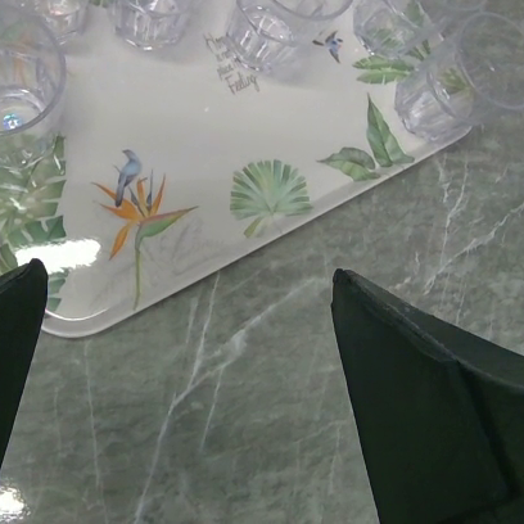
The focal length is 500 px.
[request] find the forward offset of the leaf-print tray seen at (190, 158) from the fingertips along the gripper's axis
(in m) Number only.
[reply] 0.207
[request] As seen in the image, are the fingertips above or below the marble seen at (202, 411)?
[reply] above
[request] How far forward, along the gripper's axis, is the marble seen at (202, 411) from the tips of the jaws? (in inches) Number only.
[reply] 1.6
